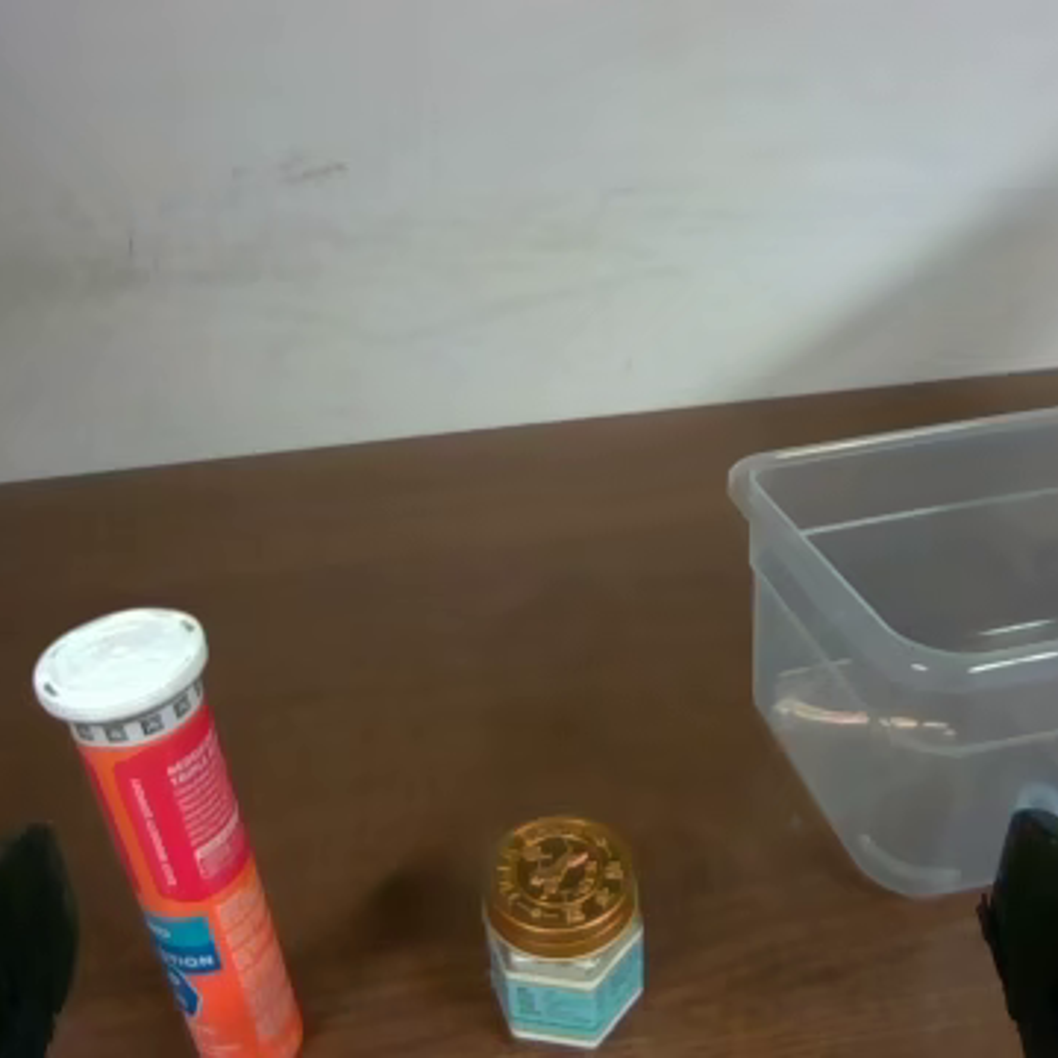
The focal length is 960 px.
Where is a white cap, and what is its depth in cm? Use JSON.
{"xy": [121, 662], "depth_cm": 19.7}
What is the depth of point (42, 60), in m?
0.501
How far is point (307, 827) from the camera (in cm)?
33.4
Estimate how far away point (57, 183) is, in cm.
52.9
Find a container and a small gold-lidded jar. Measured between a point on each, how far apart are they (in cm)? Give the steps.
Container: pixel (959, 703), depth ≈ 25.5 cm
Small gold-lidded jar: pixel (559, 880), depth ≈ 24.4 cm
Gap in the image plane ≈ 11.6 cm
Depth gap = 25.5 - 24.4 = 1.1 cm
Distance = √(gap in the image plane² + depth gap²) = √(11.6² + 1.1²) = 11.7 cm
